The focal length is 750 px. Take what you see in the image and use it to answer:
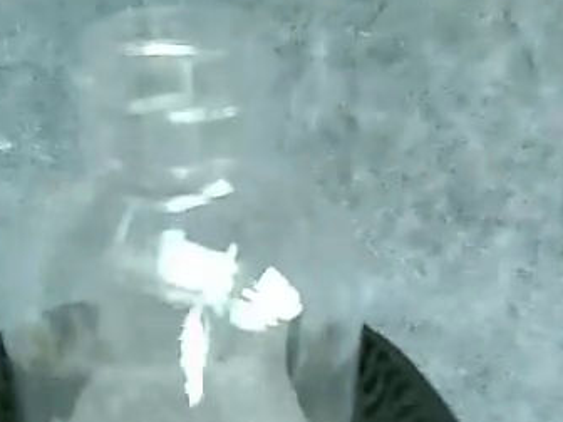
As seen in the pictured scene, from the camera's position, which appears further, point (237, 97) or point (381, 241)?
point (381, 241)

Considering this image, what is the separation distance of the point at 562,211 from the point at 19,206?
122mm

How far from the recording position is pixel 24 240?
162 millimetres

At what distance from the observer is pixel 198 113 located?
0.486 ft

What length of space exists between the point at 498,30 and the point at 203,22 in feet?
0.21

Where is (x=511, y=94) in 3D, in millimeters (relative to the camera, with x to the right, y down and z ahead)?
(50, -26, 169)

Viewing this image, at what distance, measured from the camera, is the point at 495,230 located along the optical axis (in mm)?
177

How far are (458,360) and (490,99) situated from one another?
6.2 centimetres

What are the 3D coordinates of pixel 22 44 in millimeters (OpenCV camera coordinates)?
(-53, -34, 152)

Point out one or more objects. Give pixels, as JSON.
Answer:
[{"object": "uncapped bottle", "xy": [171, 263]}]

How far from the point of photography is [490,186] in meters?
0.17

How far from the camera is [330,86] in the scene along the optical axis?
0.536 feet

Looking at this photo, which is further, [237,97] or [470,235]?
[470,235]

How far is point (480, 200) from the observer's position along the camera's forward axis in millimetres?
175

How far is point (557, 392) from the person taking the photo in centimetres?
19.2

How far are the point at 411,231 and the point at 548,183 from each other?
3.3 cm

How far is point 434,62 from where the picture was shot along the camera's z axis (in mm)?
165
